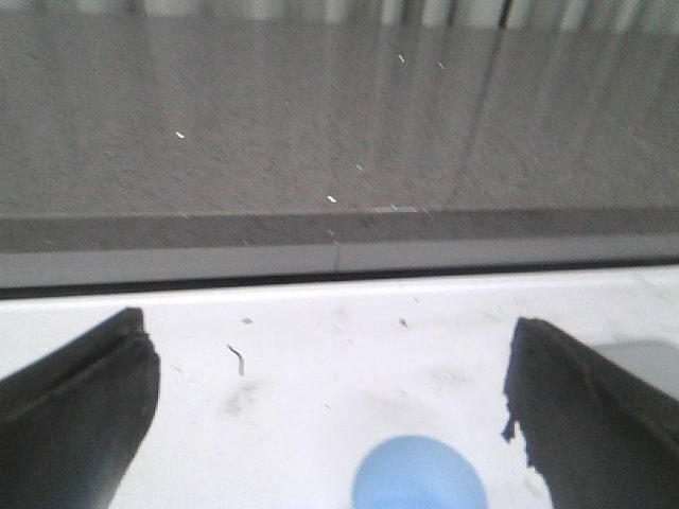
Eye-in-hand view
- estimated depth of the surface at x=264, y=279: 0.535 meters
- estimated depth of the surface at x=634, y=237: 0.555 meters
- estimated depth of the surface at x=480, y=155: 0.580 meters
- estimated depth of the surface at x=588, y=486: 0.080 meters
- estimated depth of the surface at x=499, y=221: 0.505 meters
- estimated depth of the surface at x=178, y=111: 0.621 meters
